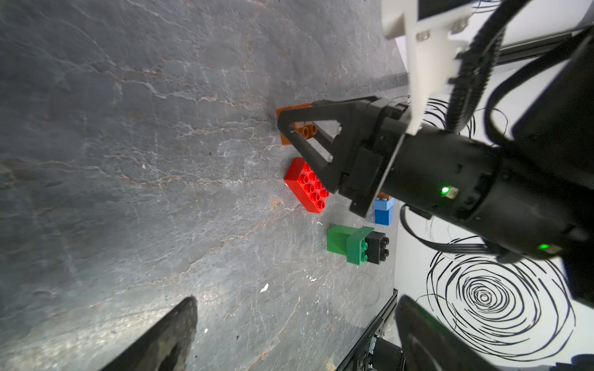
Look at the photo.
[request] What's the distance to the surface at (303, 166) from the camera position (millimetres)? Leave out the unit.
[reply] 229
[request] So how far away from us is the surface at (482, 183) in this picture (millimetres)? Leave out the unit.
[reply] 129
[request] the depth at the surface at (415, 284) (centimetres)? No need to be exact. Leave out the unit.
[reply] 72
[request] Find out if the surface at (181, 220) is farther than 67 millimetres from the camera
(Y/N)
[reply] Y
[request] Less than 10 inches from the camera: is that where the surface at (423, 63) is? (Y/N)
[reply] Y
